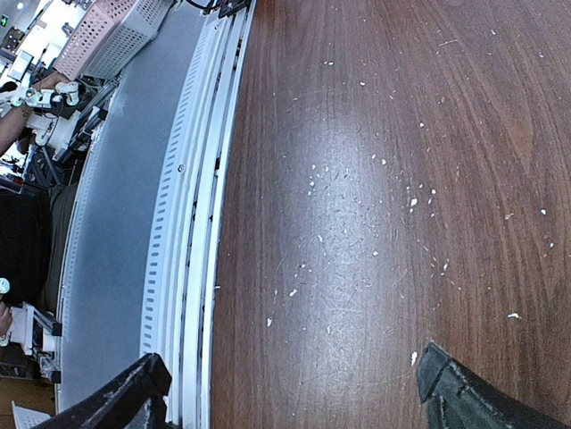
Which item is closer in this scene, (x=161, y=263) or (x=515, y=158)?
(x=515, y=158)

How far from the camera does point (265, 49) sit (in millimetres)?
351

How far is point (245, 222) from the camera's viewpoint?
280 mm

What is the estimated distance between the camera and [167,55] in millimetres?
543

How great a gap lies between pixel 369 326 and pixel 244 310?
4.44 inches

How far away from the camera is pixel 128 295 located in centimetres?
36.3

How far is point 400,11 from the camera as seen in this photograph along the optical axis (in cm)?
24.9

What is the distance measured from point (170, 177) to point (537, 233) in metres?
0.388

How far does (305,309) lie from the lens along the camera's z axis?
0.723ft

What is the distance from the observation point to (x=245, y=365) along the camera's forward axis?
0.769ft

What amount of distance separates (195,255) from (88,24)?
673 millimetres

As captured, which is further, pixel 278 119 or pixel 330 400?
pixel 278 119

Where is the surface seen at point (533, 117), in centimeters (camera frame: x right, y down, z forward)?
(17.3, -6.7, 15.8)

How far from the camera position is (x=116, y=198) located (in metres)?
0.465

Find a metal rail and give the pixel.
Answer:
(201, 223)

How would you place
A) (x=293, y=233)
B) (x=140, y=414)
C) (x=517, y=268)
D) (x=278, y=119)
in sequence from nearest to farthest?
(x=140, y=414), (x=517, y=268), (x=293, y=233), (x=278, y=119)

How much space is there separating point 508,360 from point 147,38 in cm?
90.9

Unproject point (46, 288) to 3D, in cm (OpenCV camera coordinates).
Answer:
(-70.7, 21.9, 66.3)
